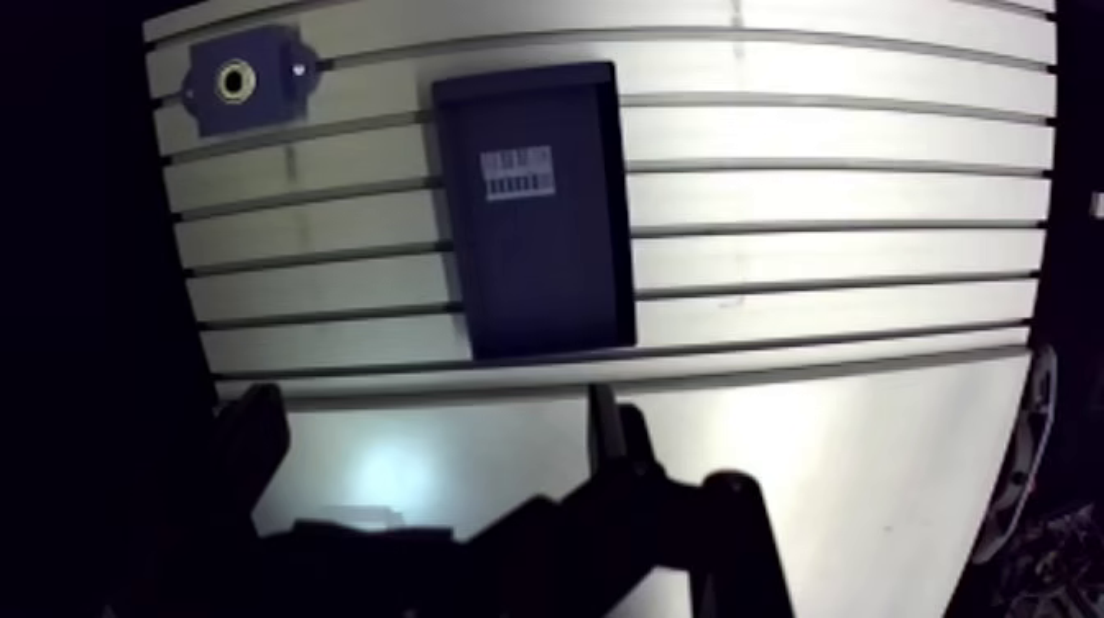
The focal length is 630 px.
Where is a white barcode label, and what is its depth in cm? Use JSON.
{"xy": [519, 175], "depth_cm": 44.7}
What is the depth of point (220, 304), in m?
0.493
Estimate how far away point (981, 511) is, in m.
0.566
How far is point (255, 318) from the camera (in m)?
0.500
